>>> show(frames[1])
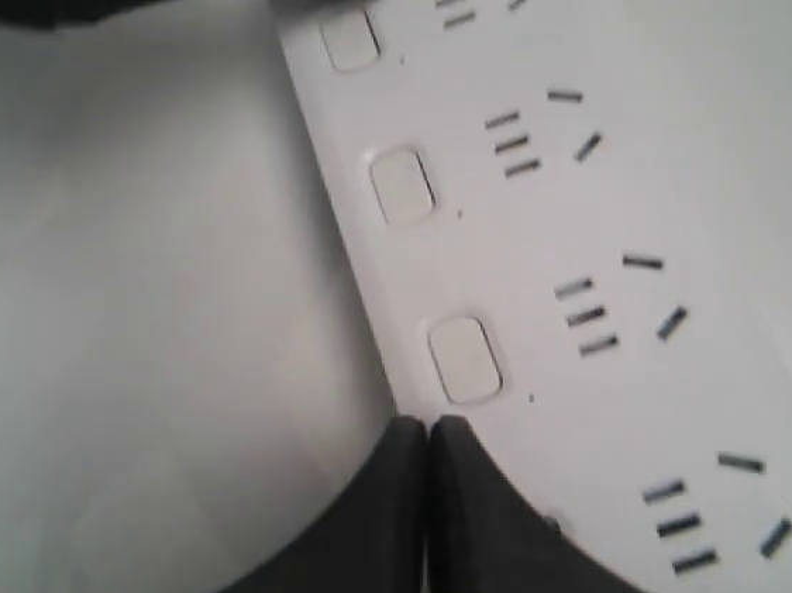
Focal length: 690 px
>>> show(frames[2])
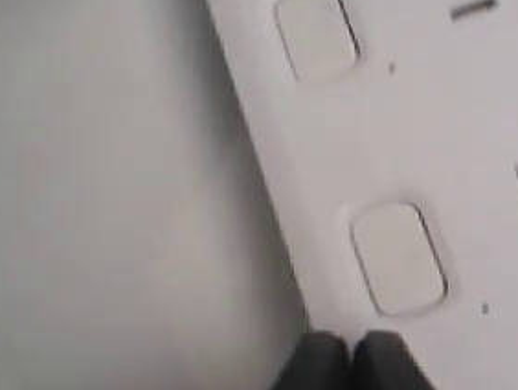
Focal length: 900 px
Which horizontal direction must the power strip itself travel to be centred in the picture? left
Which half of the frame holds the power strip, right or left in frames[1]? right
